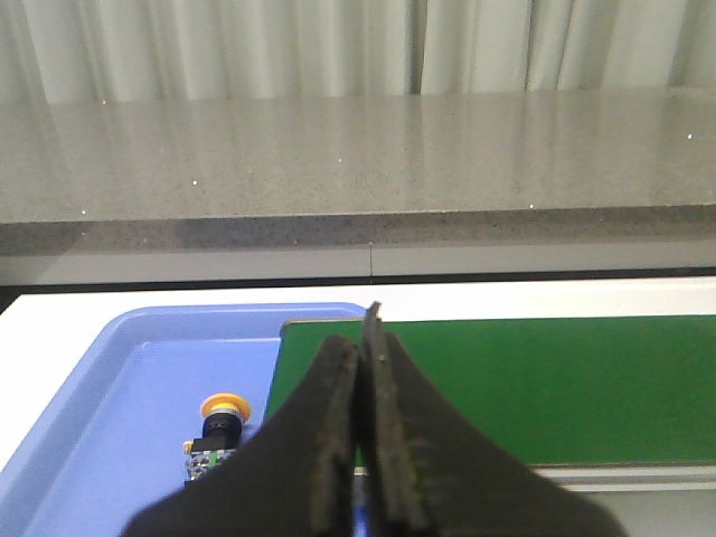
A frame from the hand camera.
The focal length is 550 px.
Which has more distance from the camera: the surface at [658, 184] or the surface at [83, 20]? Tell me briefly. The surface at [83, 20] is further away.
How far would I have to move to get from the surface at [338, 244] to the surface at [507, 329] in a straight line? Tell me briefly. It comes to 24 centimetres.
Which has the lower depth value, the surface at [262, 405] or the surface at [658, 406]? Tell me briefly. The nearer one is the surface at [658, 406].
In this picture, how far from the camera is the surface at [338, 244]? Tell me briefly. Close to 62 centimetres.
